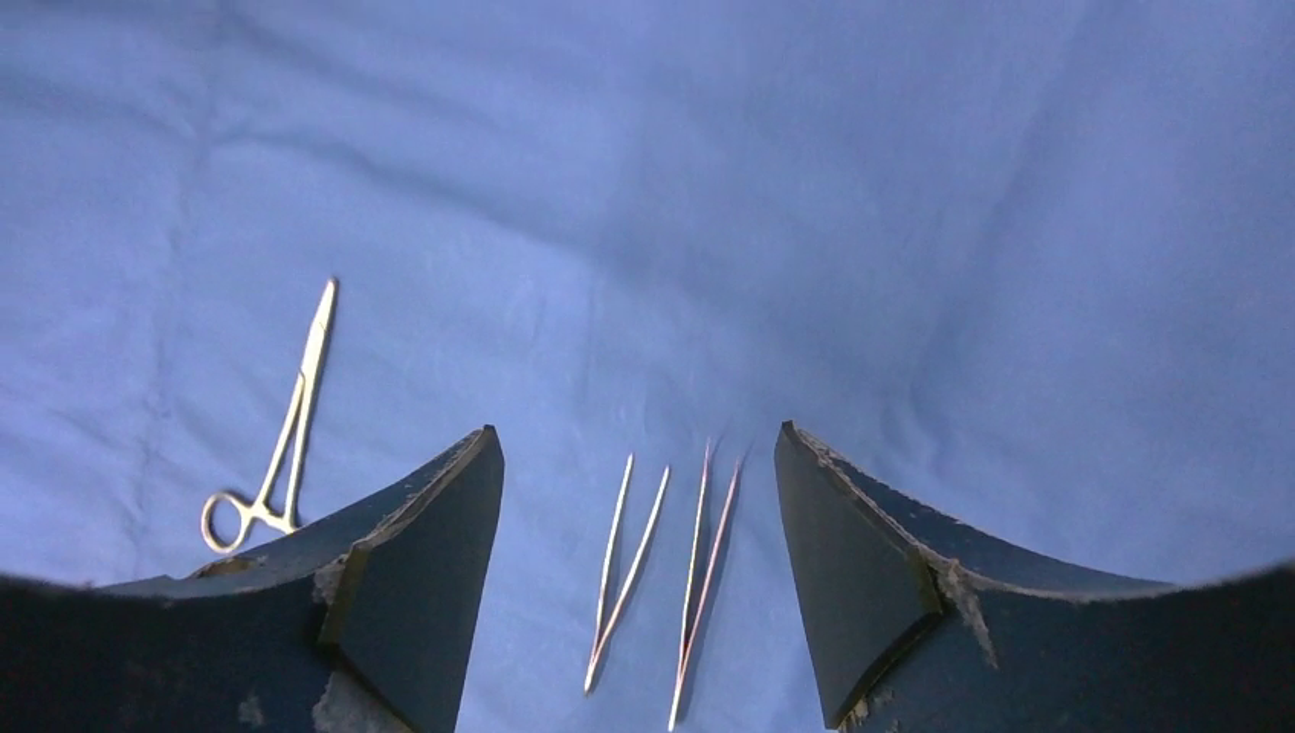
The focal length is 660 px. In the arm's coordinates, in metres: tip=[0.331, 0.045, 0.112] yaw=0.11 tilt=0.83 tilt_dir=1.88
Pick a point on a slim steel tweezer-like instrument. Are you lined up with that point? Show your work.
Slim steel tweezer-like instrument: at (600, 629)
Going straight down, the gripper lands at: (697, 393)
Offset right in the picture ≈ -0.039 m
Offset up in the picture ≈ -0.097 m
Picture right, in the arm's axes = (cos(yaw), sin(yaw)) = (cos(0.11), sin(0.11)) = (0.994, 0.110)
Picture up, in the arm's axes = (-sin(yaw), cos(yaw)) = (-0.110, 0.994)
Move = offset right × picture right + offset up × picture up = -0.039 × (0.994, 0.110) + (-0.097) × (-0.110, 0.994) = (-0.028, -0.101) m
Goal = tip + move = (0.331, 0.045) + (-0.028, -0.101) = (0.303, -0.056) m
Length of the move = √((-0.028)² + (-0.101)²) = 0.105 m
Lined up (within 0.02 m)? 0.105 ≥ 0.02, so no
